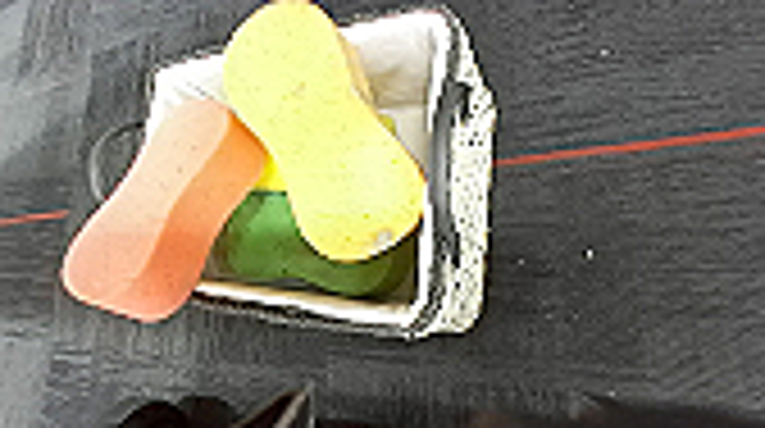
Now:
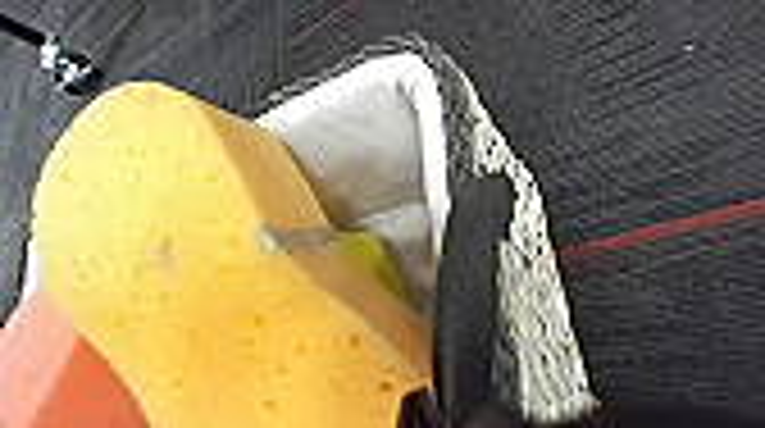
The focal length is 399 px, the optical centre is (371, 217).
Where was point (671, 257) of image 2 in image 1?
[563, 170]
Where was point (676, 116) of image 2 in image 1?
[586, 91]
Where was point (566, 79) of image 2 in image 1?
[532, 55]
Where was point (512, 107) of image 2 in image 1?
[497, 66]
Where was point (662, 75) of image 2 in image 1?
[585, 64]
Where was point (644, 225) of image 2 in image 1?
[553, 150]
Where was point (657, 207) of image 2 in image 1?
[563, 141]
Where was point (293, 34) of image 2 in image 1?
out of view
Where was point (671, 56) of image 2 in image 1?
[594, 54]
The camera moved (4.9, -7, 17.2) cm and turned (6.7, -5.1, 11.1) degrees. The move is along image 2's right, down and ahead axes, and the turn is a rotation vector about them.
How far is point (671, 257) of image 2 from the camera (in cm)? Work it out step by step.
Match in image 1: (563, 170)
Lens distortion: small
Corrected for the turn = (563, 170) rotated by (-6.7, 5.1, -11.1) degrees = (597, 175)
Disparity in y = 175 - 257 = -82 px
Pixels from centre = 175 - 217 = -42 px
Depth = (focal length * move down - pixels from centre * move ahead) / disparity = (399 * (-7) - (-42) * 17.2) / (-82) = (-2793 - (-722.4)) / (-82) = -2070.6 / (-82) = 25.3 cm
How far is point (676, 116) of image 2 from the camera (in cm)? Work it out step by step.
Match in image 1: (586, 91)
Lens distortion: small
Corrected for the turn = (586, 91) rotated by (-6.7, 5.1, -11.1) degrees = (600, 93)
Disparity in x = 600 - 676 = -76 px
Pixels from centre = 600 - 371 = 229 px
Depth = (focal length * move right - pixels from centre * move ahead) / disparity = (399 * 4.9 - 229 * 17.2) / (-76) = (1955.1 - 3938.8) / (-76) = -1983.7 / (-76) = 26.1 cm
